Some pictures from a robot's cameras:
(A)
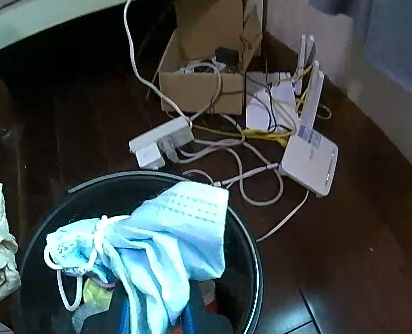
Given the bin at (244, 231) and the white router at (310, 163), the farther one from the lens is the white router.
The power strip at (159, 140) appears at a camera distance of 62.1cm.
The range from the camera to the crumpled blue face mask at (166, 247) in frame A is 9.9cm.
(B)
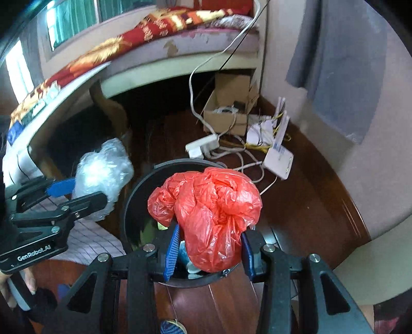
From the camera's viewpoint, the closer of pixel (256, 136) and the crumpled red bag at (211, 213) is the crumpled red bag at (211, 213).
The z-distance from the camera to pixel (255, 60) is 63.1cm.
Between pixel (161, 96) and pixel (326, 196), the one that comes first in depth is pixel (326, 196).
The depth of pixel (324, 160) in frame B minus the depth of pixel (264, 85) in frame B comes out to -21.4cm.
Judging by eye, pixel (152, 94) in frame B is 80.7cm from the camera.
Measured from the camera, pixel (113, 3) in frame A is 64.7cm away.
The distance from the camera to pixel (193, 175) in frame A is 62.5cm.
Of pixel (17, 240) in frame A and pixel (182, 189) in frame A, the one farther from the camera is pixel (17, 240) in frame A.
